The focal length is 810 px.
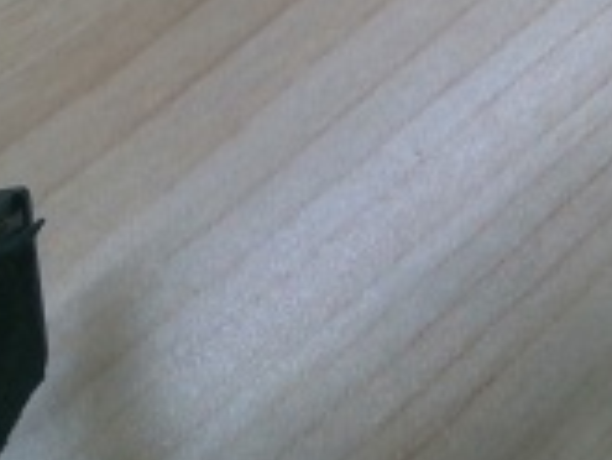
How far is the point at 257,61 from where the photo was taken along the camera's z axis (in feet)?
0.423

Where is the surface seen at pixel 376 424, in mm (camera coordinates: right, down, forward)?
(10, 27, 113)

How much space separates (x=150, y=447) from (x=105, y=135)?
4.7 cm

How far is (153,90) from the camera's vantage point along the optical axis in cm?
12.8

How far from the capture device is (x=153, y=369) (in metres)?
0.116

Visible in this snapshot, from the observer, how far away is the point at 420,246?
0.120m

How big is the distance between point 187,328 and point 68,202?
0.088ft

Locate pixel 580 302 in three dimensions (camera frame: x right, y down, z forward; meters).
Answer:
(0.040, 0.010, 0.117)

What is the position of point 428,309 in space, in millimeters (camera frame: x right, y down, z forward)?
(18, 11, 118)

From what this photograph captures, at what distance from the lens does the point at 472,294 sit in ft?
0.387

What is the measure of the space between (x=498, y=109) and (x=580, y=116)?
0.042ft

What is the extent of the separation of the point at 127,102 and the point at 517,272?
2.58 inches

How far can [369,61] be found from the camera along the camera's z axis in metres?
0.129

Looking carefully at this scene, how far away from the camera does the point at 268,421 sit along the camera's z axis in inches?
4.48

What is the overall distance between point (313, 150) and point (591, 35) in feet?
0.163

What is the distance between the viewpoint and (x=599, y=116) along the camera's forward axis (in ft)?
0.411

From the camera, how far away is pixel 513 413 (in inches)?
4.46

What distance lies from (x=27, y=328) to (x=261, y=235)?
0.137 ft
